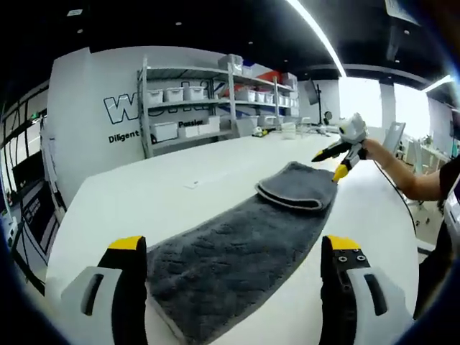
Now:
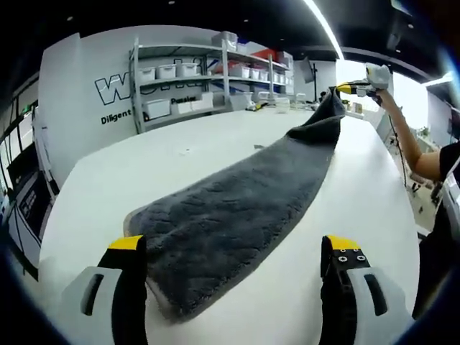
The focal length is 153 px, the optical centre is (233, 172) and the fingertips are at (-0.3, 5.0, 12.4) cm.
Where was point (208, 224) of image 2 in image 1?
[218, 267]
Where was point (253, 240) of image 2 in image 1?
[259, 283]
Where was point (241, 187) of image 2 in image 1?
[248, 230]
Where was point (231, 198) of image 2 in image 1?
[239, 242]
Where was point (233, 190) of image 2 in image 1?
[241, 233]
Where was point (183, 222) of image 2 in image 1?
[194, 264]
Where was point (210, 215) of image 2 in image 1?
[220, 258]
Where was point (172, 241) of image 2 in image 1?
[184, 283]
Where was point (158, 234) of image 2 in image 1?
[171, 275]
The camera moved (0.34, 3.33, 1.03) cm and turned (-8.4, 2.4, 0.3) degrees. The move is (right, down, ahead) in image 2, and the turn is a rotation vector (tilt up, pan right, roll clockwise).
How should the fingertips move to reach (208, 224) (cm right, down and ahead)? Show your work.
Match in image 1: (218, 267)
Lens distortion: too large to triangulate
Depth ~ 16.6 cm
Right of the camera ~ -2.8 cm
Down from the camera ~ 6.0 cm
From the fingertips = (right, down, depth) - fingertips = (-2.8, 6.0, 16.6) - (-0.3, 5.0, 12.4) = (-2.5, 1.0, 4.2) cm
Is that point where the fingertips would close? no
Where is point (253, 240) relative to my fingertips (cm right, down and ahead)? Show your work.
Match in image 1: (259, 283)
Lens distortion: too large to triangulate
Depth ~ 14.5 cm
Right of the camera ~ 2.1 cm
Down from the camera ~ 7.0 cm
From the fingertips = (right, down, depth) - fingertips = (2.1, 7.0, 14.5) - (-0.3, 5.0, 12.4) = (2.4, 2.0, 2.1) cm
Is that point where the fingertips would close? no
